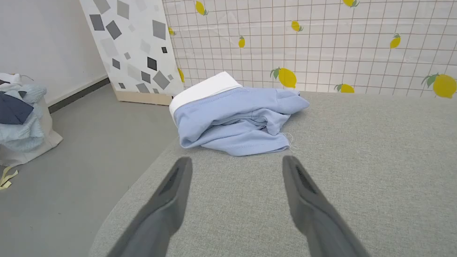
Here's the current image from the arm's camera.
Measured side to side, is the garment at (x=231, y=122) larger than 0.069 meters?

yes

